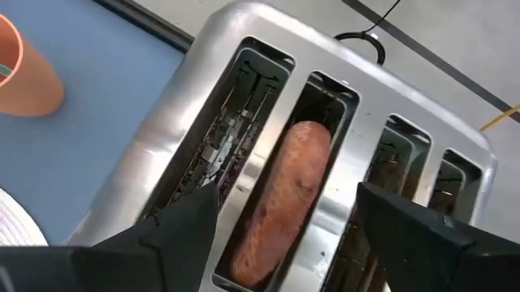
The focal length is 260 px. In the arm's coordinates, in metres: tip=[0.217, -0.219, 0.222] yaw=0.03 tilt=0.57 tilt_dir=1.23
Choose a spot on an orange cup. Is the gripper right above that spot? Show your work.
Orange cup: at (31, 86)
Going straight down, the gripper lands at: (275, 191)
Error right in the picture ≈ -0.185 m
Error up in the picture ≈ 0.092 m
Picture right, in the arm's axes = (cos(yaw), sin(yaw)) = (cos(0.03), sin(0.03)) = (1.000, 0.030)
Picture up, in the arm's axes = (-sin(yaw), cos(yaw)) = (-0.030, 1.000)
Move = error right × picture right + error up × picture up = -0.185 × (1.000, 0.030) + 0.092 × (-0.030, 1.000) = (-0.188, 0.086) m
Goal = tip + move = (0.217, -0.219) + (-0.188, 0.086) = (0.029, -0.133) m
Length of the move = √((-0.188)² + 0.086²) = 0.207 m
Lined up (within 0.02 m)? 0.207 ≥ 0.02, so no
